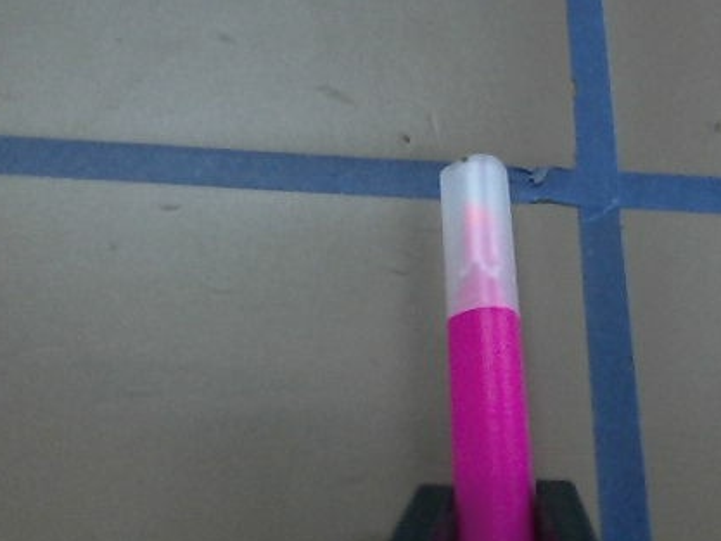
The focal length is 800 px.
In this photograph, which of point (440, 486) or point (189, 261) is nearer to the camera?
point (440, 486)

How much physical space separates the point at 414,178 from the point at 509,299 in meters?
0.044

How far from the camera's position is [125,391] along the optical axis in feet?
0.554

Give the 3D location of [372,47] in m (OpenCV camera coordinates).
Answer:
(0.003, -0.057, 0.203)

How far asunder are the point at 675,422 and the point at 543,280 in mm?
41

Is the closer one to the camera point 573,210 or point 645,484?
point 645,484

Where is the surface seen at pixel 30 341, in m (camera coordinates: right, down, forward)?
(-0.068, 0.015, 0.173)

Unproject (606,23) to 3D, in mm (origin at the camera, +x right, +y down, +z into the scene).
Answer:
(65, -65, 207)

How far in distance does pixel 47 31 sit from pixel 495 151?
0.115m

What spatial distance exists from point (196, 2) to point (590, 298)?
124mm

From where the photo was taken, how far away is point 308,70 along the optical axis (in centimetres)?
20.0

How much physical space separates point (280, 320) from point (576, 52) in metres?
0.103

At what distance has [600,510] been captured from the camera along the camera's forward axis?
6.25 inches

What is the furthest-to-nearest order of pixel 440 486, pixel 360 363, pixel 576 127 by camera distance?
1. pixel 576 127
2. pixel 360 363
3. pixel 440 486

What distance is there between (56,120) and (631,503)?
15.4 centimetres

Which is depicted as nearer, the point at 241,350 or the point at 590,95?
the point at 241,350

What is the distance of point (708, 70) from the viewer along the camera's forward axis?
20.1 centimetres

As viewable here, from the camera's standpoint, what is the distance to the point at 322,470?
16.2 centimetres

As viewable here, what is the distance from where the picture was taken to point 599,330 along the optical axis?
173 millimetres

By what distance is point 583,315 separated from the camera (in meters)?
0.175

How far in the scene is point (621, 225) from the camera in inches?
7.22

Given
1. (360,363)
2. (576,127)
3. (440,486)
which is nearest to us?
(440,486)

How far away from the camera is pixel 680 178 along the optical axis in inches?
7.41
